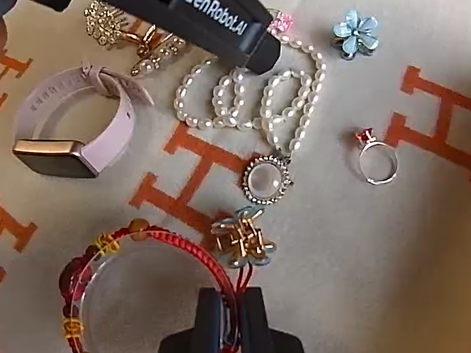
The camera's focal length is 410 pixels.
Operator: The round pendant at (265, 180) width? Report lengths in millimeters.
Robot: A grasp on the round pendant at (265, 180) requires a jaw opening of about 19 millimetres.
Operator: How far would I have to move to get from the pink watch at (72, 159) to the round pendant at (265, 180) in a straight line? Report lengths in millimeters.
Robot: The Euclidean distance from the pink watch at (72, 159) to the round pendant at (265, 180) measures 83 millimetres.
